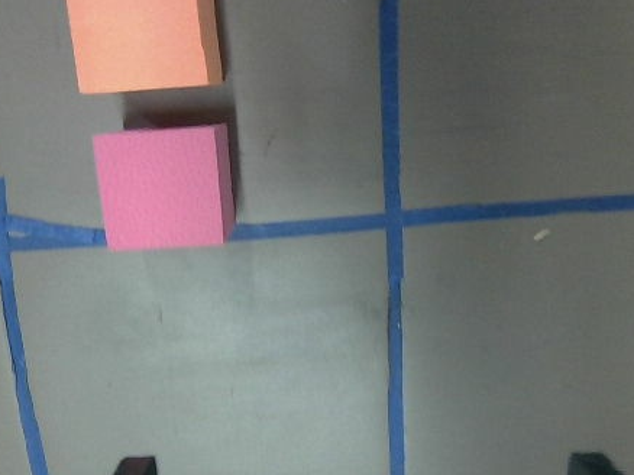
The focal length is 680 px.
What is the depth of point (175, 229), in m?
0.345
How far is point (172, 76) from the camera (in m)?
0.324
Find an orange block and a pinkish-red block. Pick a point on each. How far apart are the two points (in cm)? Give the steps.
Orange block: at (139, 7), depth ≈ 31.4 cm
Pinkish-red block: at (165, 178), depth ≈ 33.8 cm
Offset across the image ≈ 7.6 cm
Depth offset = 33.8 - 31.4 = 2.4 cm
Distance = √(offset across the image² + depth offset²) = √(7.6² + 2.4²) = 8.0 cm
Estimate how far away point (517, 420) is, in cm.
45.1
